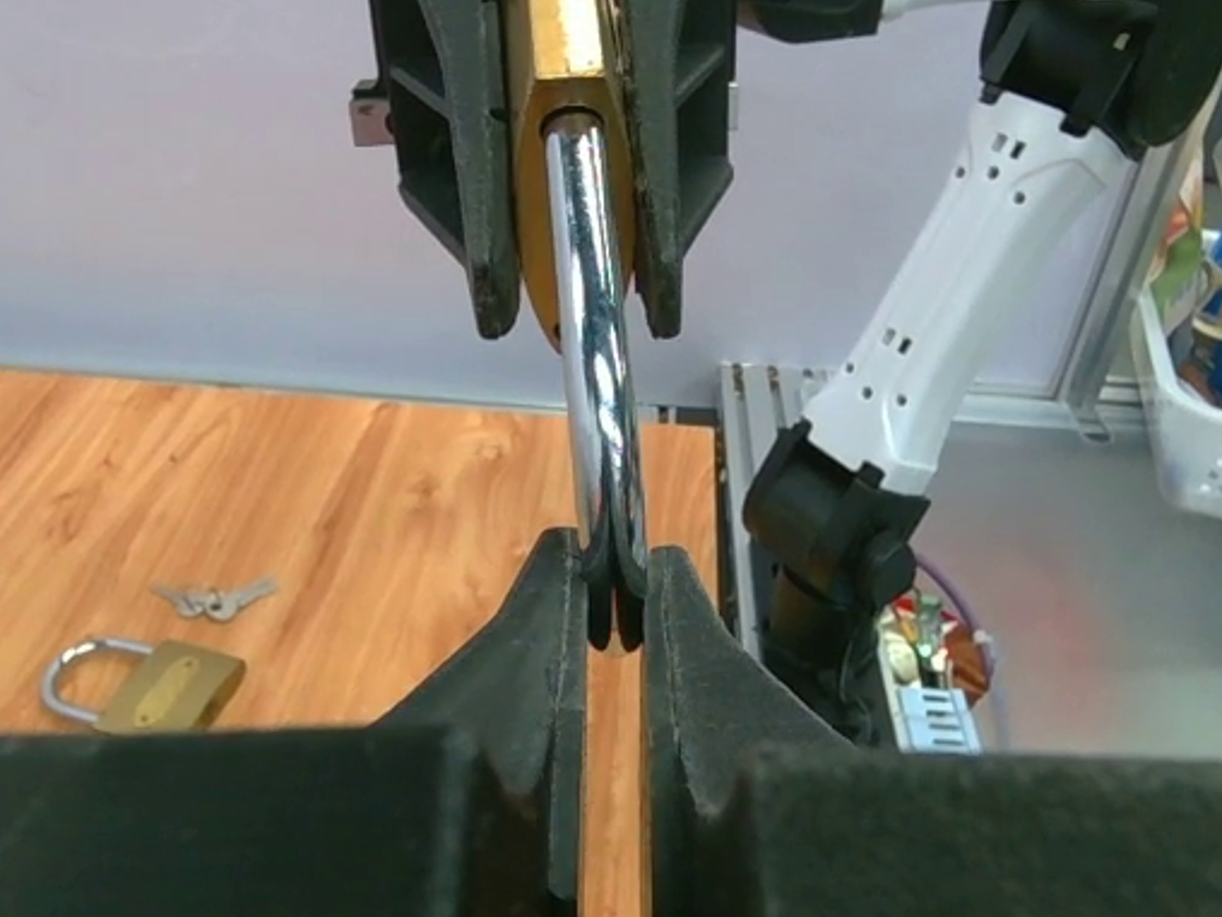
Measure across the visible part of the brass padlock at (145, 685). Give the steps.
Actual size ≈ 10.9 cm
Edges: (42, 685), (239, 685)
Apparent size = 239 − 42 = 197 px
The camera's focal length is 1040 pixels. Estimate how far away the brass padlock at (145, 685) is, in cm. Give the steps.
Distance from the camera = focal length × actual size / apparent size = 1040 × 10.9 / 197 = 57.5 cm
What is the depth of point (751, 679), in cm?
9.2
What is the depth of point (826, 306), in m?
0.845
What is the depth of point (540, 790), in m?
0.053
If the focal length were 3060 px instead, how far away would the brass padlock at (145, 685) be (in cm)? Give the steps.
Distance from the camera = focal length × actual size / apparent size = 3060 × 10.9 / 197 = 169.3 cm
